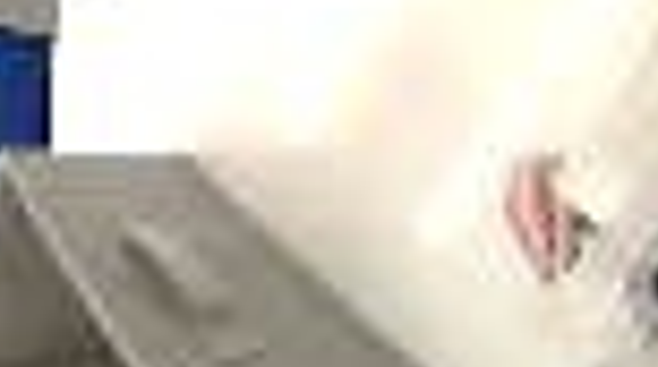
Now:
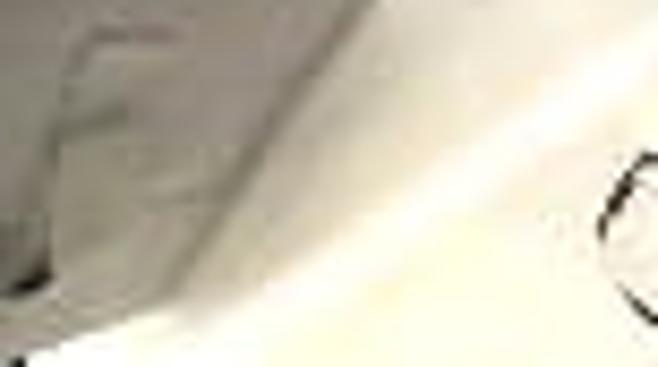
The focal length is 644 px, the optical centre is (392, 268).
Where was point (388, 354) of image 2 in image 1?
out of view
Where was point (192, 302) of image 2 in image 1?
out of view
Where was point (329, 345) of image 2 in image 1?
out of view
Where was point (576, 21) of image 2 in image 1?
out of view
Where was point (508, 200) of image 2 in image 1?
out of view
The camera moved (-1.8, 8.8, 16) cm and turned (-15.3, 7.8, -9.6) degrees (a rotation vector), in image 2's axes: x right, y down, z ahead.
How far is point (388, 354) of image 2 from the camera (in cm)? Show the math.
Same point in image 1: out of view, so can't triangulate
Estimated depth ≈ 26.6 cm
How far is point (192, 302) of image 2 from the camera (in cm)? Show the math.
Same point in image 1: out of view, so can't triangulate
Estimated depth ≈ 33.3 cm
